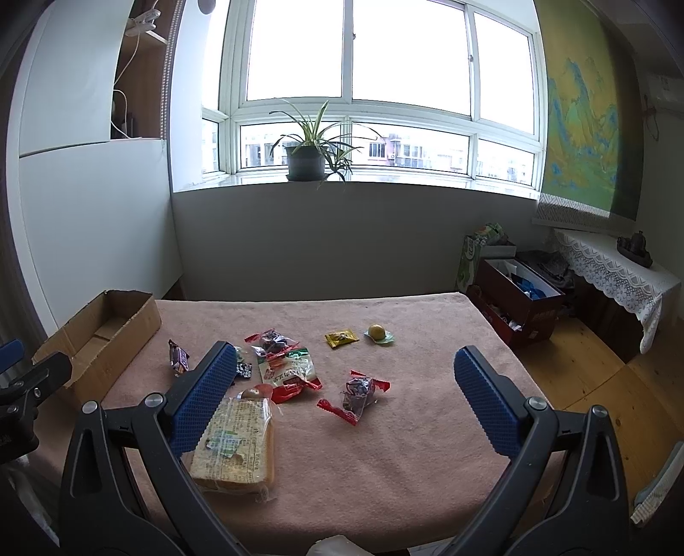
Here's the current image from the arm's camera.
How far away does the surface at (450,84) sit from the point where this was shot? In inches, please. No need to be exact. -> 53 inches.
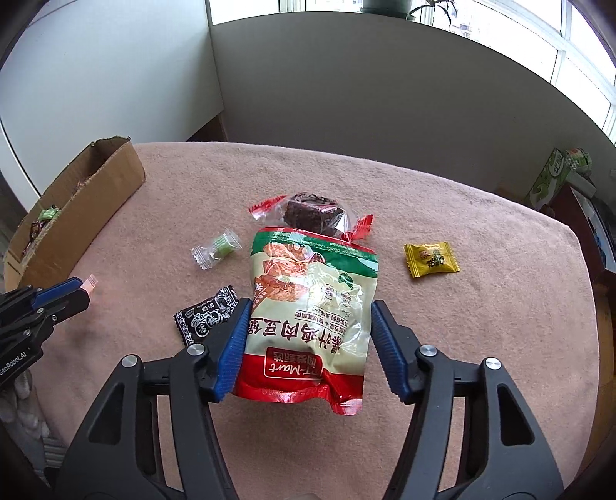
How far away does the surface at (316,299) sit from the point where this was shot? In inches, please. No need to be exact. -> 4 inches.
